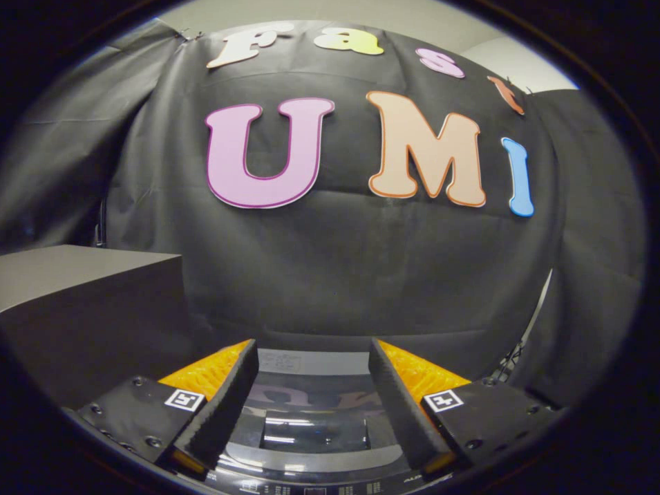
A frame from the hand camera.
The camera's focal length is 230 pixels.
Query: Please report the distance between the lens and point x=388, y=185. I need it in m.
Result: About 0.44m.
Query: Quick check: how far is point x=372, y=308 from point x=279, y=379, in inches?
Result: About 11in.
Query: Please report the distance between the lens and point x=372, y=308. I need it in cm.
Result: About 48cm.
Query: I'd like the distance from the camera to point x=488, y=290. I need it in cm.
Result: About 50cm.
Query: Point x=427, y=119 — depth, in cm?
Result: About 43cm.
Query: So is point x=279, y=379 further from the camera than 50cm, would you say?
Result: No.
